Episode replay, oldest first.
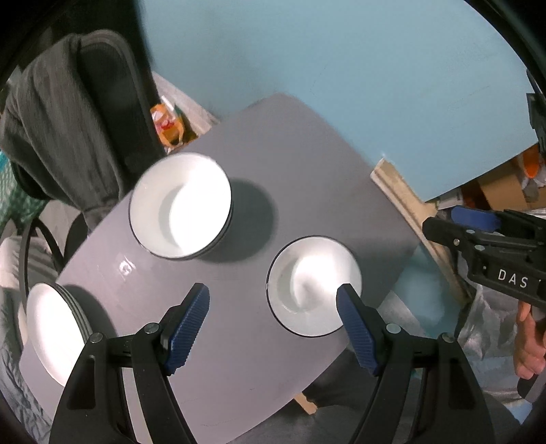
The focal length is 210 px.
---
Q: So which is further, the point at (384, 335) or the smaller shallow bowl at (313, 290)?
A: the smaller shallow bowl at (313, 290)
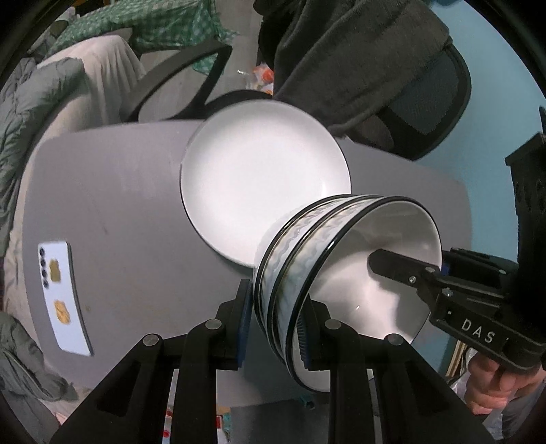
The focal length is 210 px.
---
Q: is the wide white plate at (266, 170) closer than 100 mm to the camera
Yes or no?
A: no
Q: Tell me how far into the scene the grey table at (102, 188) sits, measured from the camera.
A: 179 mm
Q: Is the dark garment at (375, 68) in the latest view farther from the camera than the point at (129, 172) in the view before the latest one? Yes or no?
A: no
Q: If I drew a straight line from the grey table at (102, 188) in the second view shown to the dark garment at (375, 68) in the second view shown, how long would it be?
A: 469 mm
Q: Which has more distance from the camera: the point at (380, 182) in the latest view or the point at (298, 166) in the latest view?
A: the point at (380, 182) in the latest view
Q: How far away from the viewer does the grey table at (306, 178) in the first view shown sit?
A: 302 mm
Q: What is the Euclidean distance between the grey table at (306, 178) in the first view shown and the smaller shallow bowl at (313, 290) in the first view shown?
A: 161 mm
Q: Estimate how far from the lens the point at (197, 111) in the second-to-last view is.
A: 680 mm
